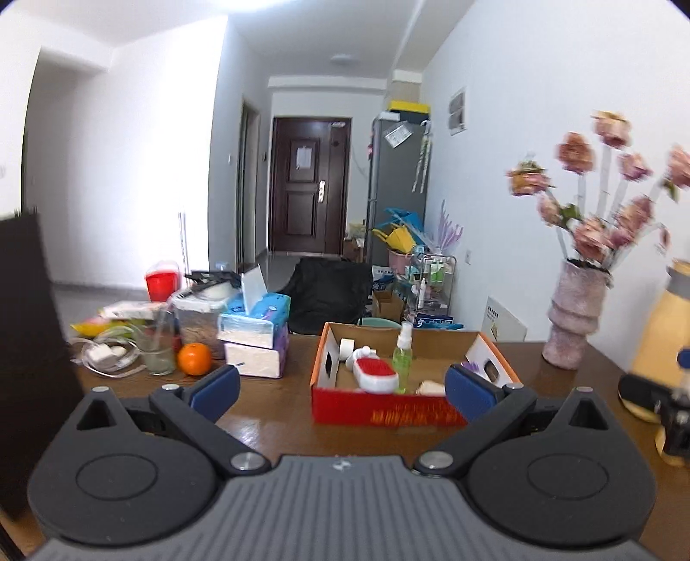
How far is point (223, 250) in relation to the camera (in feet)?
10.17

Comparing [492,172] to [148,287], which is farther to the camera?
[148,287]

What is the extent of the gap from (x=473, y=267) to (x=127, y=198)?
3009mm

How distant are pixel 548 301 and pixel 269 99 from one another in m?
4.58

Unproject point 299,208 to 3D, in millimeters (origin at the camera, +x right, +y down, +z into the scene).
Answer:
(-656, -1196, 4747)

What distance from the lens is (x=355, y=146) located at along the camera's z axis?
4.45 metres

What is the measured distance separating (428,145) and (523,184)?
2.76 m

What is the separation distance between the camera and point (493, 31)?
130.7cm

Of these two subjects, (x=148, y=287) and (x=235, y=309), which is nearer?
(x=235, y=309)

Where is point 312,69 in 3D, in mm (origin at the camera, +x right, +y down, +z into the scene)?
(-418, -2948, 3628)

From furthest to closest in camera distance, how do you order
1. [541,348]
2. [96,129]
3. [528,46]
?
[96,129]
[528,46]
[541,348]

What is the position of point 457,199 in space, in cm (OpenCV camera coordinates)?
(82.1, -63.9, 216.5)

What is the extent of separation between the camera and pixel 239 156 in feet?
11.19

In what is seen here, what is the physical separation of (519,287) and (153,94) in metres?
3.24

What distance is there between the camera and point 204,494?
46 millimetres

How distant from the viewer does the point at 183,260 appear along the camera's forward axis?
2.69 metres

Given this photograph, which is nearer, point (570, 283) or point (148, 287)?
point (570, 283)

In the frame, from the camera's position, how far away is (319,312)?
1.83m

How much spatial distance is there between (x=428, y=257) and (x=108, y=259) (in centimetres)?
303.5

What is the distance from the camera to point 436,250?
2.39 meters

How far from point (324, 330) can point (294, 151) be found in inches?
176.61

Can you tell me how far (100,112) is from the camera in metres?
2.20

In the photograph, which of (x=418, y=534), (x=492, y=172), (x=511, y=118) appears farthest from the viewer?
(x=492, y=172)
